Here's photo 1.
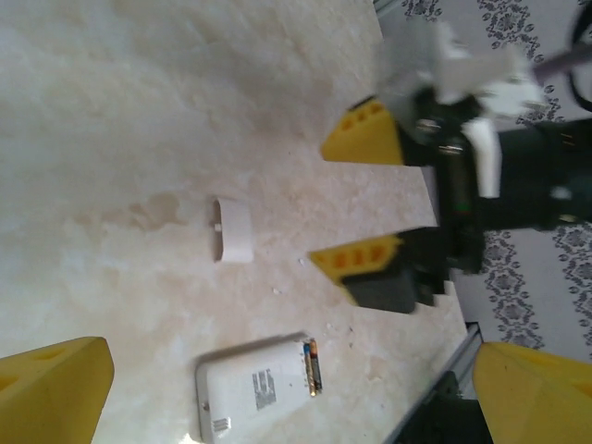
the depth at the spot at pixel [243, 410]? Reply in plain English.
The spot at pixel [243, 410] lies at roughly 10.0 in from the camera.
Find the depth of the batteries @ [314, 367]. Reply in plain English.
The distance between the lens and the batteries @ [314, 367] is 12.8 in.
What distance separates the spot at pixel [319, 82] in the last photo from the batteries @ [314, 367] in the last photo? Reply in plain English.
distance from the spot at pixel [319, 82] in the last photo to the batteries @ [314, 367] in the last photo is roughly 14.3 in
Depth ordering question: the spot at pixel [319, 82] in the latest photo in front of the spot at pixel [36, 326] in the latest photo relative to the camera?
no
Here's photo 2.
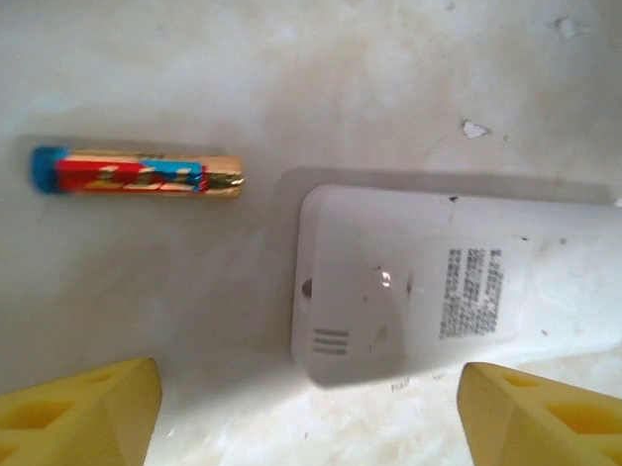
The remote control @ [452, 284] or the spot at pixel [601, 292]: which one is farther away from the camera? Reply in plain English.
In this photo, of the remote control @ [452, 284] and the spot at pixel [601, 292], the more distant one is the spot at pixel [601, 292].
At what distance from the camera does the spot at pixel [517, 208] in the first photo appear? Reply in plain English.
The spot at pixel [517, 208] in the first photo is at a depth of 7.3 in.
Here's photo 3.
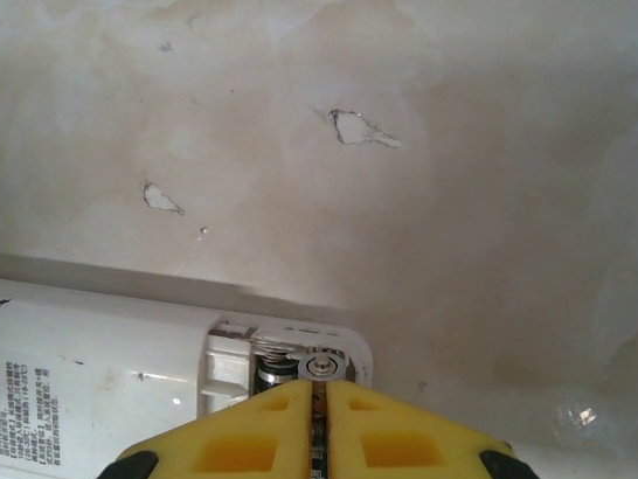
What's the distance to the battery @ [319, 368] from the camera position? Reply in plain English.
Along the camera's viewing axis, the battery @ [319, 368] is 3.8 in out.
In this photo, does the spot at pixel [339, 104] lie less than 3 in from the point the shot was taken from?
no
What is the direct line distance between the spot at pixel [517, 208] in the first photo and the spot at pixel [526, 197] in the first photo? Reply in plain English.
From the spot at pixel [517, 208] in the first photo to the spot at pixel [526, 197] in the first photo it is 0.3 in.
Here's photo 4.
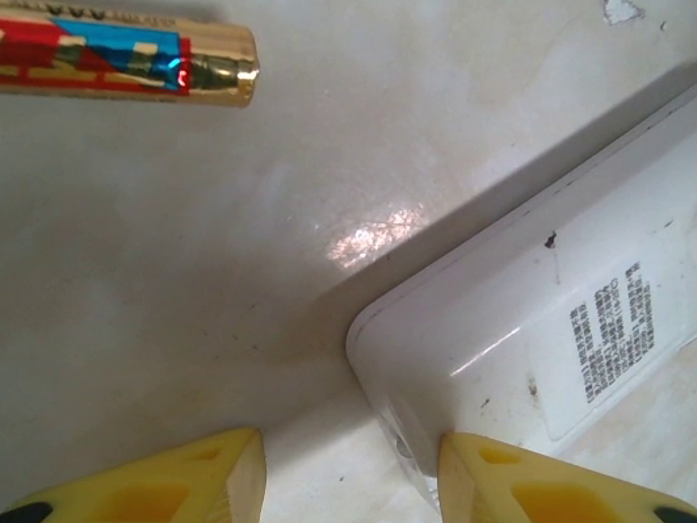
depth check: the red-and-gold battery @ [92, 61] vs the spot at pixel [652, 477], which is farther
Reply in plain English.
In terms of distance to the camera, between the red-and-gold battery @ [92, 61] and the spot at pixel [652, 477] the larger belongs to the spot at pixel [652, 477].
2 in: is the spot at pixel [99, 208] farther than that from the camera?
yes
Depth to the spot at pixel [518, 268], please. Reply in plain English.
The spot at pixel [518, 268] has a depth from the camera of 3.5 in.
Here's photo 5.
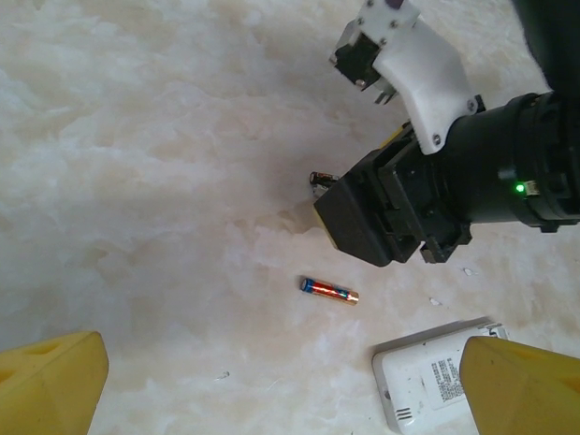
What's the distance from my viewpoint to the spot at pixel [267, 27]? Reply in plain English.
Relative to the camera, the spot at pixel [267, 27] sits at a depth of 13.9 in.
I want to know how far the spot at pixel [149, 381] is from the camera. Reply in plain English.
Measured from the camera, the spot at pixel [149, 381] is 8.3 in away.
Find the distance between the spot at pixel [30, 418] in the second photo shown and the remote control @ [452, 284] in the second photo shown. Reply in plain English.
The direct distance between the spot at pixel [30, 418] in the second photo shown and the remote control @ [452, 284] in the second photo shown works out to 3.9 in.
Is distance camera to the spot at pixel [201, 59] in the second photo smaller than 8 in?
yes
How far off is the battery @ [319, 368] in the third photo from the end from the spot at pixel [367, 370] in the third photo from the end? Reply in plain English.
Measured in 3D, the distance from the spot at pixel [367, 370] in the third photo from the end to the battery @ [319, 368] in the third photo from the end is 0.6 in.
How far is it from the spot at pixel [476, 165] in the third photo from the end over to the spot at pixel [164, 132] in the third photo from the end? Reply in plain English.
The spot at pixel [476, 165] in the third photo from the end and the spot at pixel [164, 132] in the third photo from the end are 2.9 in apart.
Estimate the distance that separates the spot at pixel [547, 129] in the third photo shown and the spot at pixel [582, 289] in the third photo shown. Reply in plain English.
The direct distance between the spot at pixel [547, 129] in the third photo shown and the spot at pixel [582, 289] in the third photo shown works out to 1.3 in.
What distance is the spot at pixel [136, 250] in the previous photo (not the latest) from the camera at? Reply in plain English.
From the look of it, the spot at pixel [136, 250] in the previous photo (not the latest) is 2.9 in from the camera.
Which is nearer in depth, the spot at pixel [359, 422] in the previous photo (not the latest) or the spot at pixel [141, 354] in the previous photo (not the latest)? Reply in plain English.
Of the spot at pixel [359, 422] in the previous photo (not the latest) and the spot at pixel [141, 354] in the previous photo (not the latest), the one in front from the camera's view is the spot at pixel [141, 354] in the previous photo (not the latest).
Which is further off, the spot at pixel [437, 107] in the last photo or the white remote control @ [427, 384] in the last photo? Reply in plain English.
Between the white remote control @ [427, 384] in the last photo and the spot at pixel [437, 107] in the last photo, the one that lies farther from the camera is the white remote control @ [427, 384] in the last photo.
